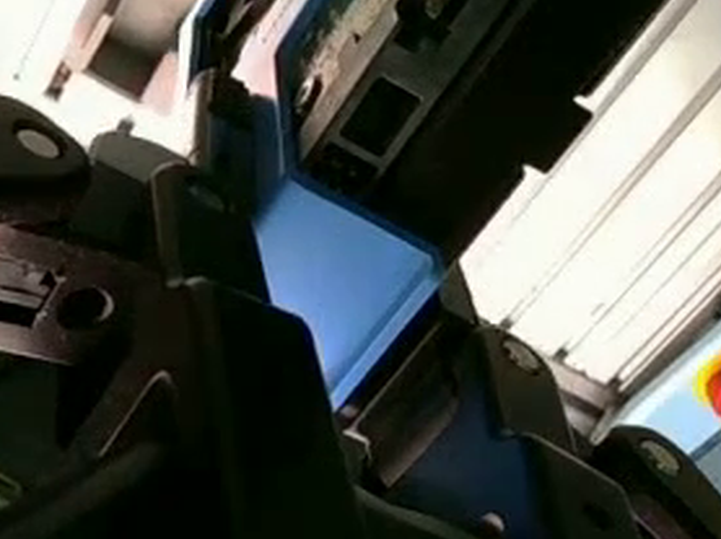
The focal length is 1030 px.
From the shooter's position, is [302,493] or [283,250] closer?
[302,493]

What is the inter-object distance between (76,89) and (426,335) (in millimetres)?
405

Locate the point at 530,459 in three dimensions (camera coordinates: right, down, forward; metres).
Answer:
(0.017, 0.019, 0.108)

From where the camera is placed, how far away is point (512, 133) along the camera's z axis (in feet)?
0.418

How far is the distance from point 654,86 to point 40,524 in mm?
496

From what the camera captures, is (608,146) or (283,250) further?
(608,146)

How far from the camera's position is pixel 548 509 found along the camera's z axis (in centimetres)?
10.1

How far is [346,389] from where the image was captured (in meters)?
0.137

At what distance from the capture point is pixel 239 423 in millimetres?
83

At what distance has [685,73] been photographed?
1.723 ft

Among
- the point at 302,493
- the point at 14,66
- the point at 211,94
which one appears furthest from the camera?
the point at 14,66

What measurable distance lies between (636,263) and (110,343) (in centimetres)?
50.2

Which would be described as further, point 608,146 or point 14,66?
point 608,146

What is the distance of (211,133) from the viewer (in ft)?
0.475

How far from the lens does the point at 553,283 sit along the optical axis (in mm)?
584

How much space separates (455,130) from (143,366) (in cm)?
5.2

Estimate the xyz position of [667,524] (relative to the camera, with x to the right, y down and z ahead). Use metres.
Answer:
(0.034, 0.029, 0.122)

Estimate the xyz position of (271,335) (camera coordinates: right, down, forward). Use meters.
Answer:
(-0.008, 0.006, 0.095)

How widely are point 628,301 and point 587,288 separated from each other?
0.026 meters

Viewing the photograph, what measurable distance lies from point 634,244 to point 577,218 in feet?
0.120

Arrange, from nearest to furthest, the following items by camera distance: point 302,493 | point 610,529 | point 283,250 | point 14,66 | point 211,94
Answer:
point 302,493 < point 610,529 < point 283,250 < point 211,94 < point 14,66

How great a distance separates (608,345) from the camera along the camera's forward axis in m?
0.608

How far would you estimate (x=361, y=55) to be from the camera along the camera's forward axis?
13.0 centimetres
